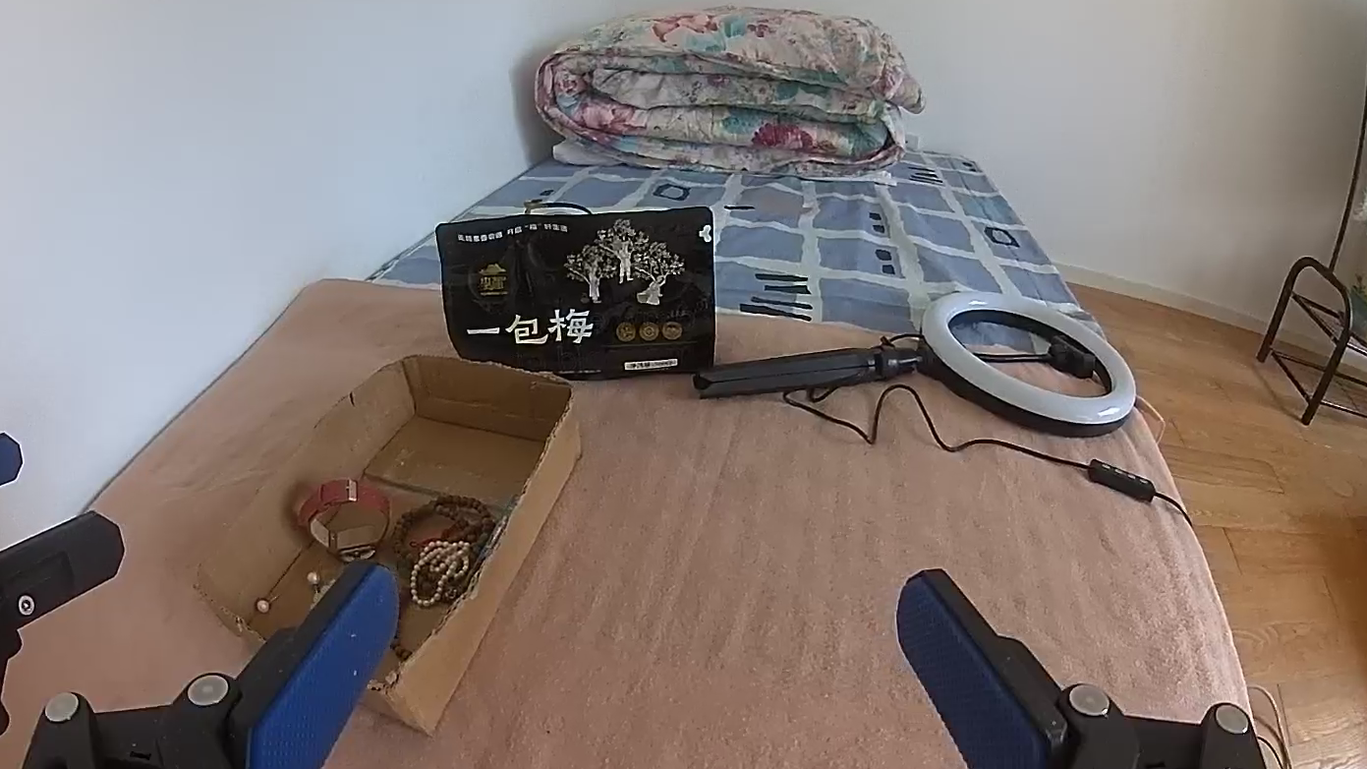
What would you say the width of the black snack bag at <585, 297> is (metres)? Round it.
0.14 metres
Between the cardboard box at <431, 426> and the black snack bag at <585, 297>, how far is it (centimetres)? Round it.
That's roughly 17 centimetres.
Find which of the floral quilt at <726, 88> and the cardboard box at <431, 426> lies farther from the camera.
The floral quilt, it's more distant.
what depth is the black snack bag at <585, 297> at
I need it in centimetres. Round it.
Maybe 51 centimetres.
